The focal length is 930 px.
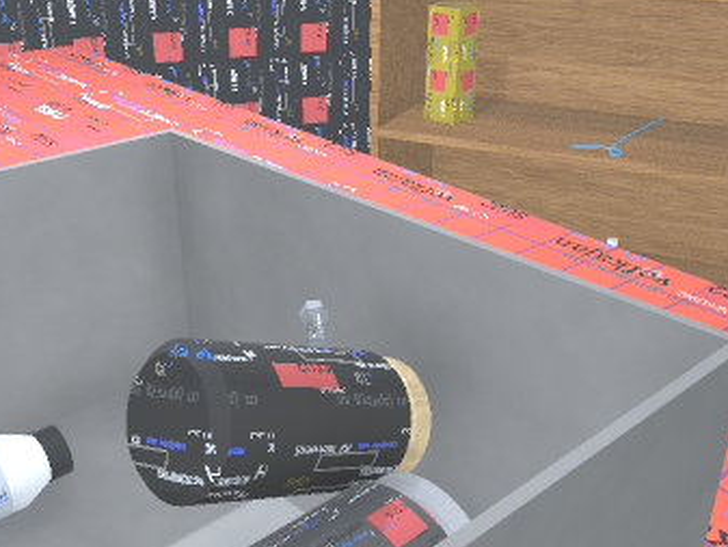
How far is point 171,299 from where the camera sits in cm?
62.6

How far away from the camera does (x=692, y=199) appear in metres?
1.96

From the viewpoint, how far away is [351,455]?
405 millimetres

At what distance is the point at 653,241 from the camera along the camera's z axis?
2.02 meters

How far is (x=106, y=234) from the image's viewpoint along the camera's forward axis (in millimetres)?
576

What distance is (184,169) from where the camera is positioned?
587 millimetres

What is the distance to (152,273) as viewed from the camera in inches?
23.97

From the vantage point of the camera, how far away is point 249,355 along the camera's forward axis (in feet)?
1.25

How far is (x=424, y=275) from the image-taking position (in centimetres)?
45.6
